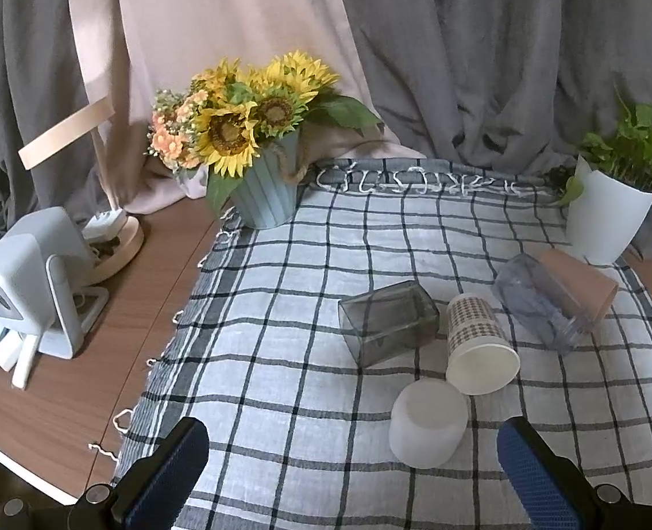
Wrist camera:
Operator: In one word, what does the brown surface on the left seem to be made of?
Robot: Wood
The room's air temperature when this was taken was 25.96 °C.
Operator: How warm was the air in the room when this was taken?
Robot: The air in the room was 25.96 °C.
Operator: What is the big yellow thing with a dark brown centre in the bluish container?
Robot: A sunflower
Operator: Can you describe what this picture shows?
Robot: A robot gripper reaches over several cups and clear containers lying on a black and white checked cloth, with flowers, a leafy plant and curtains behind.
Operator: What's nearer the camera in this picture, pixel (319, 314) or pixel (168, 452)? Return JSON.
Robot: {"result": "pixel (168, 452)"}
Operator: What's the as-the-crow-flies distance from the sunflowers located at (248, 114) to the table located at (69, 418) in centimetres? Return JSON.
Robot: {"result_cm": 44.2}
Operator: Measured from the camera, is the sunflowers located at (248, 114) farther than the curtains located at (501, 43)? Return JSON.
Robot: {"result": false}
